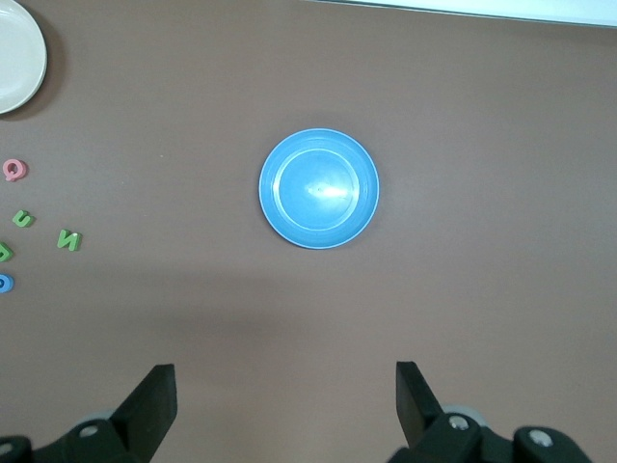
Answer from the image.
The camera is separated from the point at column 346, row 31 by 63.2cm.
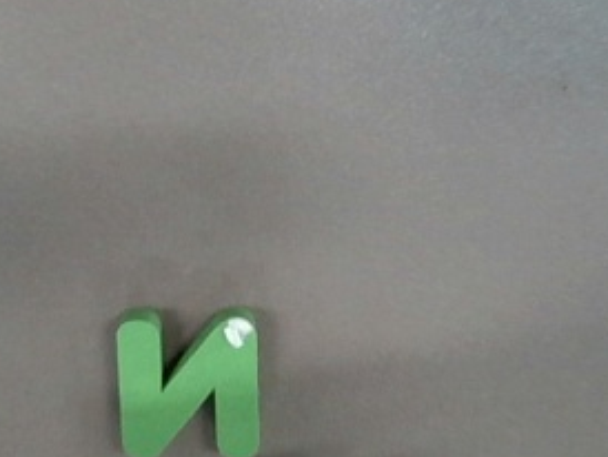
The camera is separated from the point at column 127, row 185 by 18.0cm.
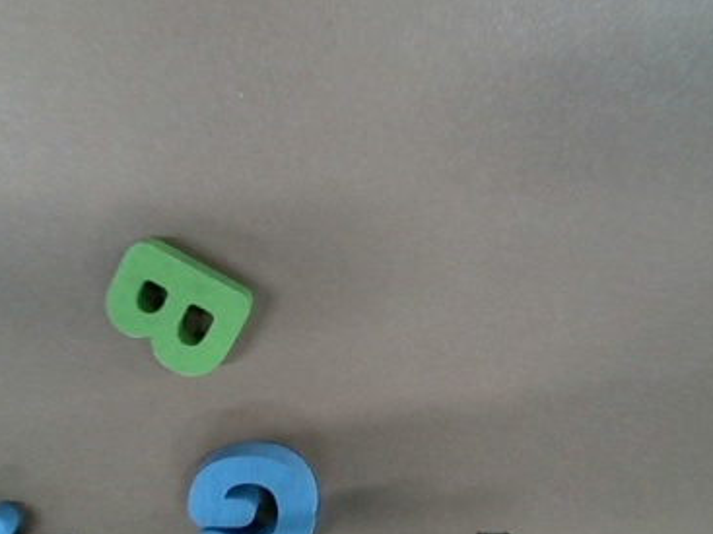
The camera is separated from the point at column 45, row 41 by 16.9cm.
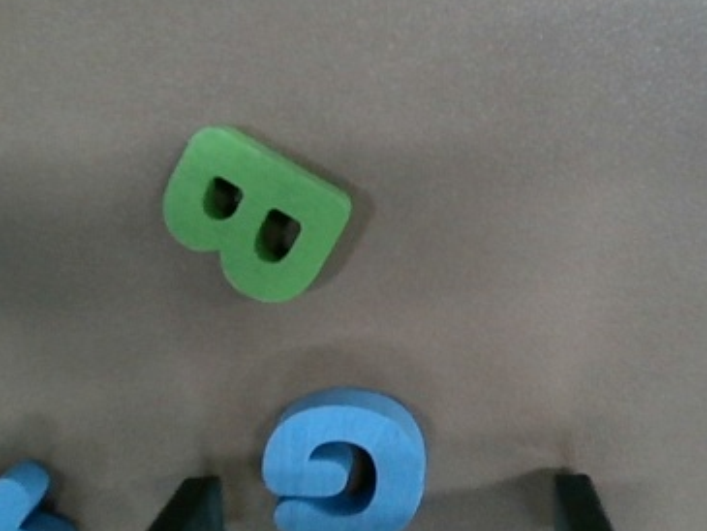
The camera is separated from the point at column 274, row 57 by 13.9cm.
